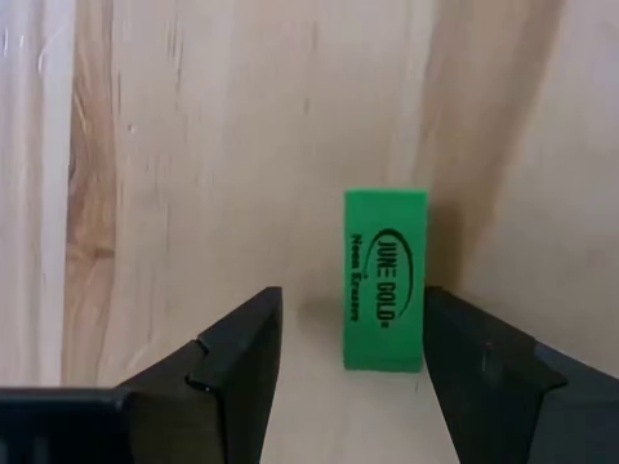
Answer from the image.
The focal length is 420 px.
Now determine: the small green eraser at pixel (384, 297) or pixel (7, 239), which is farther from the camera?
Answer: It's pixel (7, 239).
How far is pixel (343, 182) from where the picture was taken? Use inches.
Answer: I'd say 4.1 inches.
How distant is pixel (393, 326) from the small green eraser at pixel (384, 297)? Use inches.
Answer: ~0.3 inches
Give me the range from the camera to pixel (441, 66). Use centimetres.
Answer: That's 9.6 centimetres.
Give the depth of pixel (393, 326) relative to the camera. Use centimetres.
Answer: I'd say 9.3 centimetres.
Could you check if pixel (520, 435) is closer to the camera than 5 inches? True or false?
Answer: true
